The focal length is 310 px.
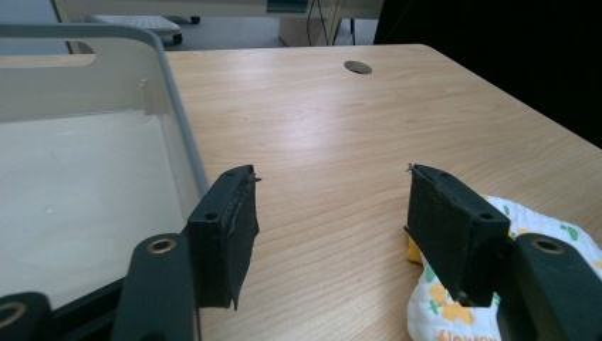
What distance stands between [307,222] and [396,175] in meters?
0.123

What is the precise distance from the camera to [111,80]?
0.974ft

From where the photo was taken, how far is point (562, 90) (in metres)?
0.833

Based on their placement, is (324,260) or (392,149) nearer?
(324,260)

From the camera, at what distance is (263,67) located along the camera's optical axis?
1.499 ft

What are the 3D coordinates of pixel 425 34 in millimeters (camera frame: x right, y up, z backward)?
(468, 514, -1158)

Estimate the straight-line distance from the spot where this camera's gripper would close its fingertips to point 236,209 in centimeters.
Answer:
4.3

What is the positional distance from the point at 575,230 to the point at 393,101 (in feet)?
0.879

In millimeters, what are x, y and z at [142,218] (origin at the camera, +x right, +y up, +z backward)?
(-123, -37, -238)

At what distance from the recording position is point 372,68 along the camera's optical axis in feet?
1.720

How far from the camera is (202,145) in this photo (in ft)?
1.019

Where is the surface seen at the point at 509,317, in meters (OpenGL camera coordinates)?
(0.044, -0.031, -0.065)

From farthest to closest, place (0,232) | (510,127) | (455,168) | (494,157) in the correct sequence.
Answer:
(510,127)
(494,157)
(455,168)
(0,232)

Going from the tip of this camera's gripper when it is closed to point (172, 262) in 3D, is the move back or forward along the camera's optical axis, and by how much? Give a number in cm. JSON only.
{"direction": "back", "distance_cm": 5.4}

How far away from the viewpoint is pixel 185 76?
1.325ft

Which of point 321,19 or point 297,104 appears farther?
point 321,19

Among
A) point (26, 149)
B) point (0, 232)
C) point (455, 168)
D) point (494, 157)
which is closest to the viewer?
point (0, 232)

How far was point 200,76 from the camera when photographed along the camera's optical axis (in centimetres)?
40.8

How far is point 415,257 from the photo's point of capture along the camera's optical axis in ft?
0.805

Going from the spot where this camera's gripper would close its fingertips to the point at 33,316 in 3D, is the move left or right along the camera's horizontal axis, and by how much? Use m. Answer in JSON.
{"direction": "left", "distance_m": 0.053}

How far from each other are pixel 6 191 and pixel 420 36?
4.198 ft

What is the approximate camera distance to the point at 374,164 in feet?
1.103

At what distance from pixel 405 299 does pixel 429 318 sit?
0.152 ft

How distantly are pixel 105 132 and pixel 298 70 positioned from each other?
281 millimetres

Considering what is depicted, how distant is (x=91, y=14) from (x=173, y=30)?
545 mm

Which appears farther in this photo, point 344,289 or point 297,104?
point 297,104

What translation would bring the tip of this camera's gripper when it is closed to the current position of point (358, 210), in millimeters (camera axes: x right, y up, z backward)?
(42, -29, -168)
